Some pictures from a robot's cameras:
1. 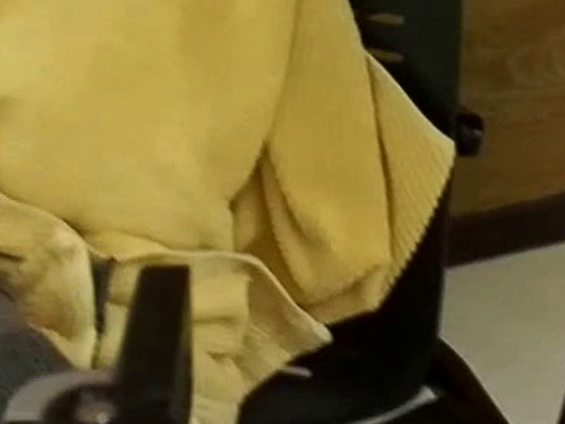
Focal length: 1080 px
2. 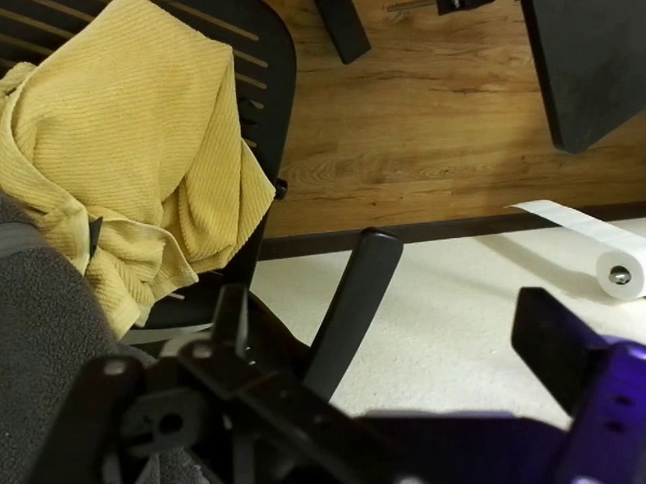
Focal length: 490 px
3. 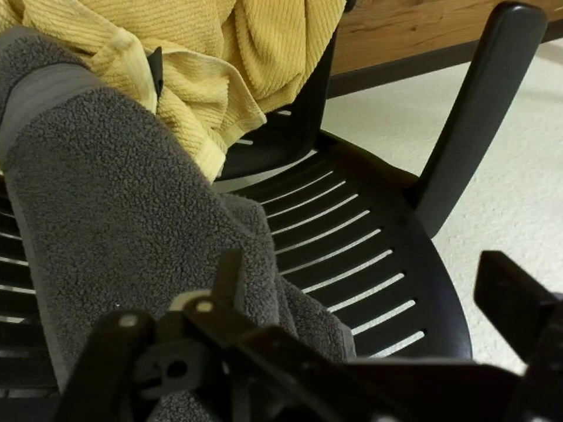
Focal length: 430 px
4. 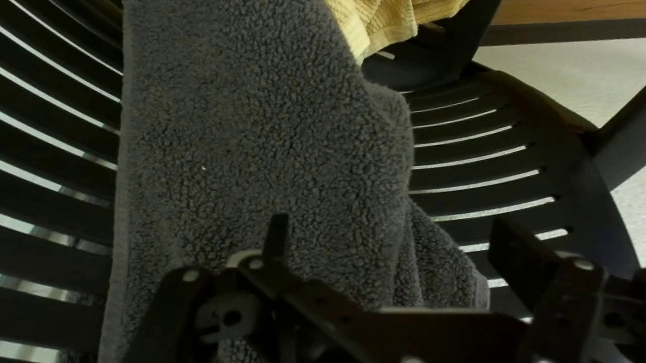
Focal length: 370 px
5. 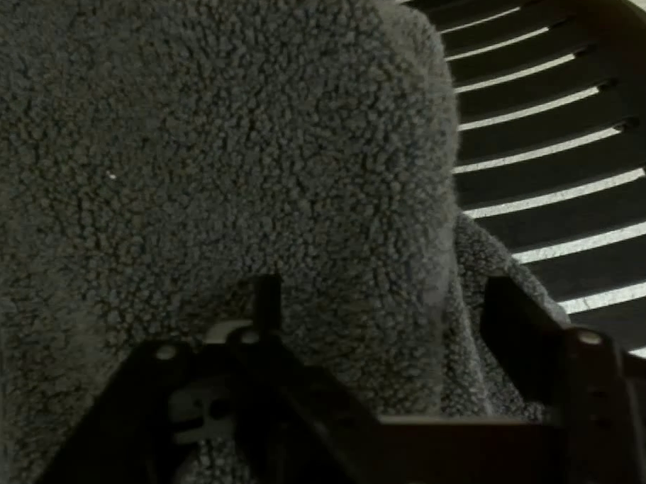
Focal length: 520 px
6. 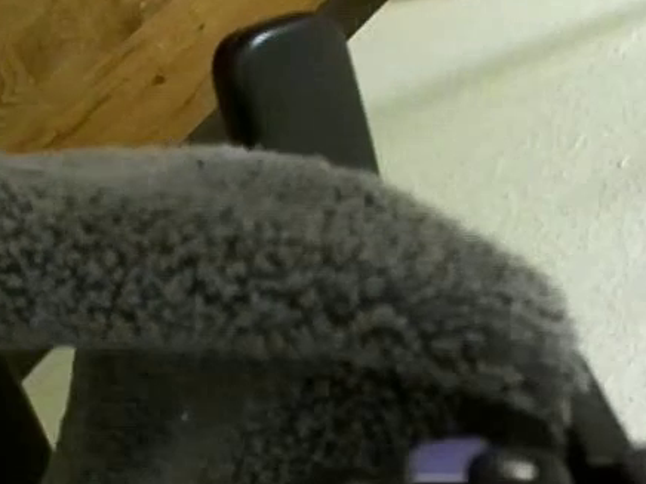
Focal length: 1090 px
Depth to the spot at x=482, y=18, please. That's 1133 mm.
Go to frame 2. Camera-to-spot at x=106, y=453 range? Approximately 81 mm.
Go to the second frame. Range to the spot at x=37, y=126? Somewhere near 486 mm.
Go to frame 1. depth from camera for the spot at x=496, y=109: I'd say 1296 mm.
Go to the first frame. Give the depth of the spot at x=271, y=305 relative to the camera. 770 mm from the camera.
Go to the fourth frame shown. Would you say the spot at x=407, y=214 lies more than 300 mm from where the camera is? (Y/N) N
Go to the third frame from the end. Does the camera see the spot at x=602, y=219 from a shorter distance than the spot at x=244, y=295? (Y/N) N
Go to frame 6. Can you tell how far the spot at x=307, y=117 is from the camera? 366 mm, roughly.
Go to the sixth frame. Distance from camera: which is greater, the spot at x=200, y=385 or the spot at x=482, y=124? The spot at x=482, y=124 is more distant.
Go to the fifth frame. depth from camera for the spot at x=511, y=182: Depth: 252 mm.
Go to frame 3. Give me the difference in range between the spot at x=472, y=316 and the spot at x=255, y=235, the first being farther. Estimated 181 mm.
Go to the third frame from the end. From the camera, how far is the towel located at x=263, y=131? Depth: 207 mm.
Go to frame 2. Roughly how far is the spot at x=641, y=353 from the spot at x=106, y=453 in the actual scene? I get 118 mm.
